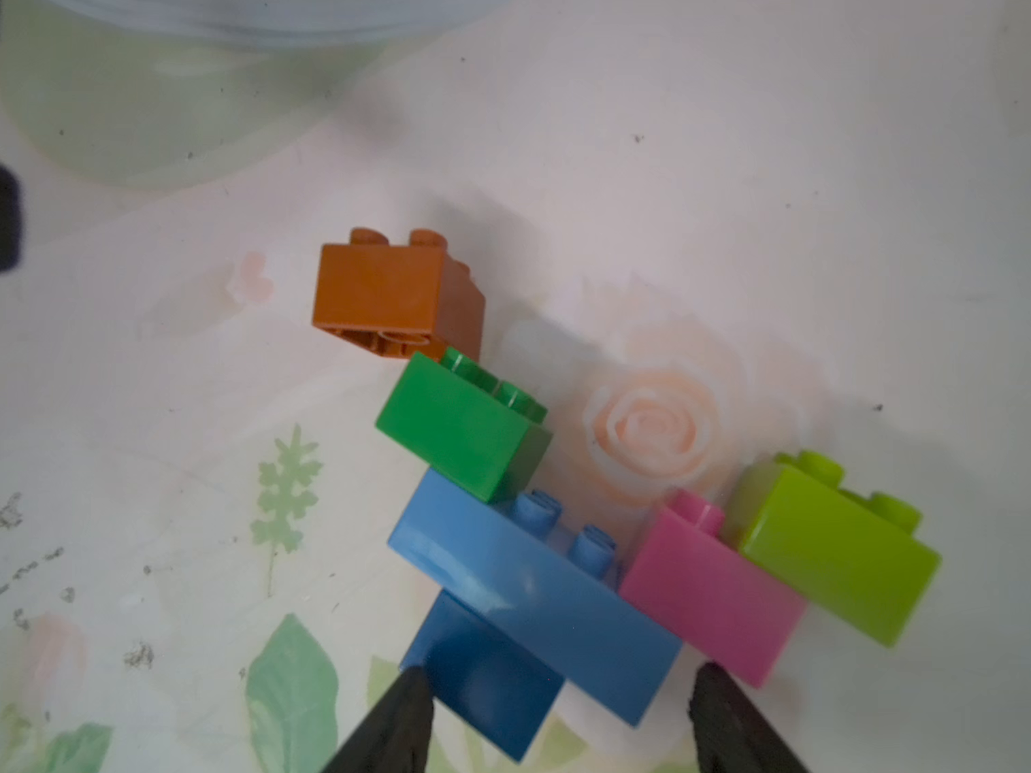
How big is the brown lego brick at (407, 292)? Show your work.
Actual size ≈ 4.2 cm
Opposite edges: (316, 288), (483, 297)
Size in pixels = √((483 − 316)² + (297 − 288)²) = 167 px
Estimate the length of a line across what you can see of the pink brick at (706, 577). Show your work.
Actual size ≈ 3.5 cm
Opposite edges: (644, 535), (789, 634)
Size in pixels = √((789 − 644)² + (634 − 535)²) = 176 px
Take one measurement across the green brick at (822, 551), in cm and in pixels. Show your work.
Actual size ≈ 2.2 cm
Opposite edges: (799, 591), (857, 495)
Size in pixels = √((857 − 799)² + (591 − 495)²) = 112 px
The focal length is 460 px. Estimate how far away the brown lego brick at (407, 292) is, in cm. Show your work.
Depth = focal length × actual size ÷ size in pixels = 460 × 4.2 ÷ 167 = 11.6 cm
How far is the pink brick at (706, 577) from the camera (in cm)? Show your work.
Depth = focal length × actual size ÷ size in pixels = 460 × 3.5 ÷ 176 = 9.1 cm
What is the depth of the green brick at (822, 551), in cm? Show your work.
Depth = focal length × actual size ÷ size in pixels = 460 × 2.2 ÷ 112 = 9.0 cm
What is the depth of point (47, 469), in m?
0.160
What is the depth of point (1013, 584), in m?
0.113
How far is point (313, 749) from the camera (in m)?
0.137
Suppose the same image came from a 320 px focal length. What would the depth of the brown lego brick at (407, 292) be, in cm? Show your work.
Depth = focal length × actual size ÷ size in pixels = 320 × 4.2 ÷ 167 = 8.0 cm
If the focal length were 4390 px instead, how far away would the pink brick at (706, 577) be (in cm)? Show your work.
Depth = focal length × actual size ÷ size in pixels = 4390 × 3.5 ÷ 176 = 87.3 cm
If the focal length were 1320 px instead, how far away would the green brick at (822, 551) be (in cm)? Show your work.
Depth = focal length × actual size ÷ size in pixels = 1320 × 2.2 ÷ 112 = 25.9 cm
